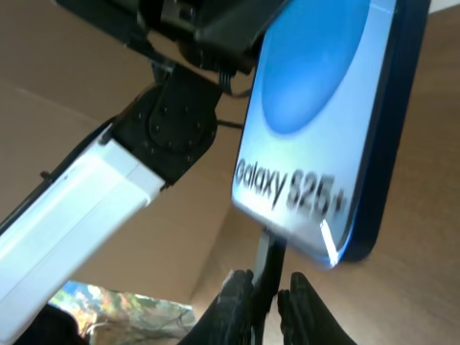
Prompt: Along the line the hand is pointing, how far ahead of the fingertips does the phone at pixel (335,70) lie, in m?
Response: around 0.007 m

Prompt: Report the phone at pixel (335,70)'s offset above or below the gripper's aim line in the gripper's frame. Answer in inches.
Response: 2.4 in up

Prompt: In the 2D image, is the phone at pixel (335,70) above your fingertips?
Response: yes

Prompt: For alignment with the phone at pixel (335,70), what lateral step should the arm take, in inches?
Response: 0.6 in to the right

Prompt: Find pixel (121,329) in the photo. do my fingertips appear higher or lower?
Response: higher

